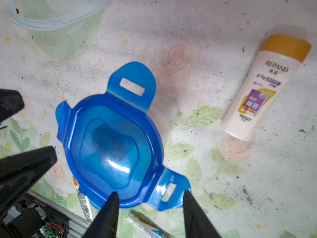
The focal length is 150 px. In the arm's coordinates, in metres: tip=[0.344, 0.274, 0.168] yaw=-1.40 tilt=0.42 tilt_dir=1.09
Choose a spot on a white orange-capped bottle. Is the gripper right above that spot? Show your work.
White orange-capped bottle: at (265, 91)
Spot straight below the gripper: (155, 187)
Gap right in the image: about 0.096 m
Gap up in the image: about 0.058 m
Image right, in the arm's axes = (cos(yaw), sin(yaw)) = (cos(-1.40), sin(-1.40)) = (0.170, -0.985)
Image up, in the arm's axes = (-sin(yaw), cos(yaw)) = (0.985, 0.170)
Move = gap right * image right + gap up * image up = 0.096 * (0.170, -0.985) + 0.058 * (0.985, 0.170) = (0.073, -0.085) m
Goal = tip + move = (0.344, 0.274) + (0.073, -0.085) = (0.417, 0.189) m
Length of the move = sqrt(0.073^2 + (-0.085)^2) = 0.112 m
Lined up (within 0.02 m)? 0.112 >= 0.02, so no
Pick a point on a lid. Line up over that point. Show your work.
Lid: at (115, 140)
Spot straight below the gripper: (155, 187)
Gap right in the image: about -0.030 m
Gap up in the image: about 0.030 m
Image right, in the arm's axes = (cos(yaw), sin(yaw)) = (cos(-1.40), sin(-1.40)) = (0.170, -0.985)
Image up, in the arm's axes = (-sin(yaw), cos(yaw)) = (0.985, 0.170)
Move = gap right * image right + gap up * image up = -0.030 * (0.170, -0.985) + 0.030 * (0.985, 0.170) = (0.024, 0.035) m
Goal = tip + move = (0.344, 0.274) + (0.024, 0.035) = (0.368, 0.309) m
Length of the move = sqrt(0.024^2 + 0.035^2) = 0.042 m
Lined up before the move (within 0.02 m)? 0.042 >= 0.02, so no
